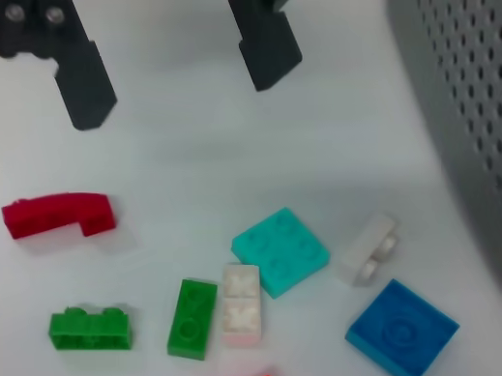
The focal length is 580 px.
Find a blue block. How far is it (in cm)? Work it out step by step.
Pixel: (401, 332)
Edges: (377, 362), (425, 300)
Apparent span = sqrt((425 - 377)^2 + (362 - 300)^2) = 78 px
True span: about 3.2 cm
Depth = focal length * true span / apparent span = 580 * 3.2 / 78 = 23.8 cm
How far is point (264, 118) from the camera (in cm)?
31.0
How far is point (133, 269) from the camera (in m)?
0.26
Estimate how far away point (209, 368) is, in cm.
23.8
